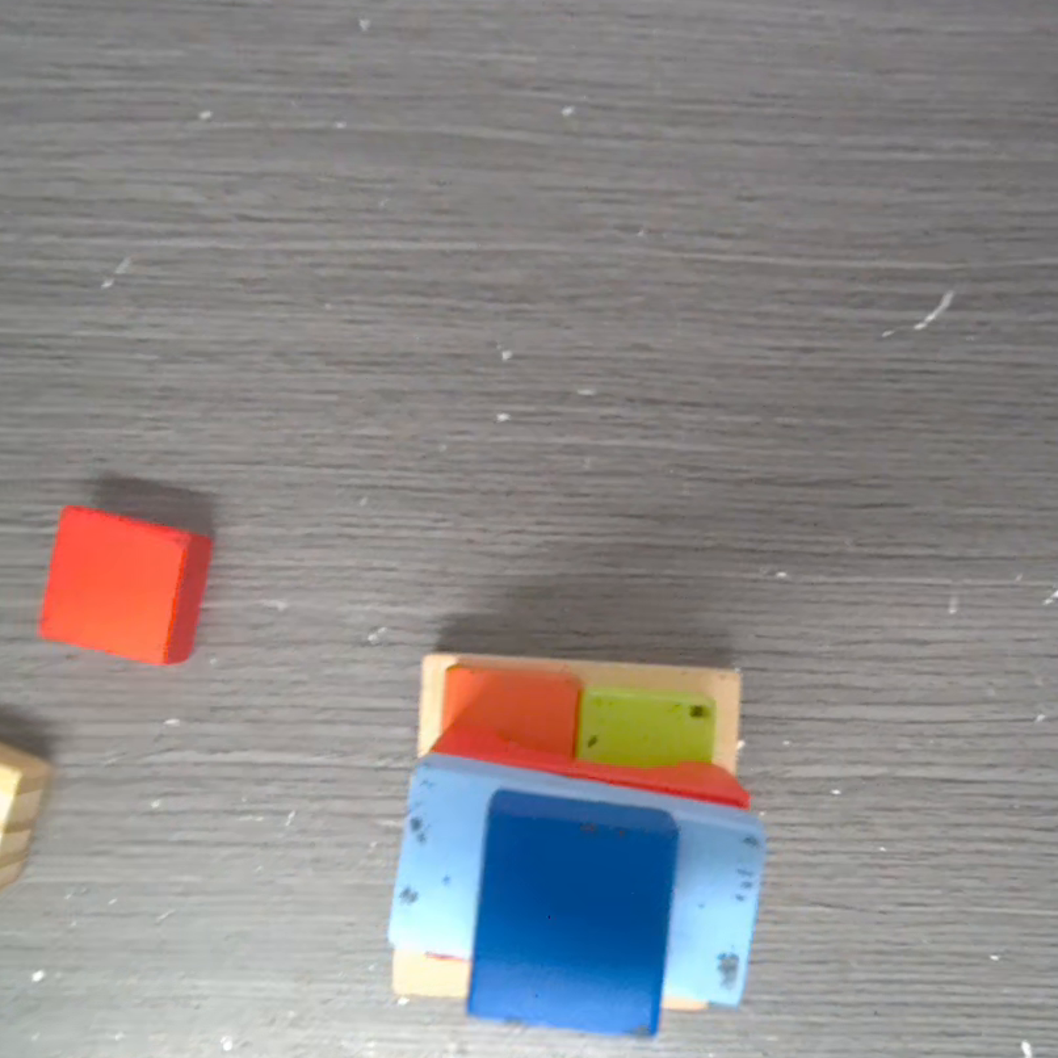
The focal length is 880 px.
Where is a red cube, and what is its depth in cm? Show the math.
Pixel: (126, 569)
Edge pixels: (110, 653), (141, 521)
Size in pixels = √((141 - 110)² + (653 - 521)²) = 136 px
Physical size ≈ 3.0 cm
Depth = focal length · physical size / size in pixels = 880 · 3.0 / 136 = 19.4 cm
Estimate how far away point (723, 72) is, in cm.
21.4
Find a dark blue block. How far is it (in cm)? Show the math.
Pixel: (572, 919)
Edge pixels: (479, 903), (667, 924)
Size in pixels = √((667 - 479)² + (924 - 903)²) = 189 px
Physical size ≈ 2.8 cm
Depth = focal length · physical size / size in pixels = 880 · 2.8 / 189 = 13.0 cm
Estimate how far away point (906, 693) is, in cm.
21.7
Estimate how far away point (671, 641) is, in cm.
21.8
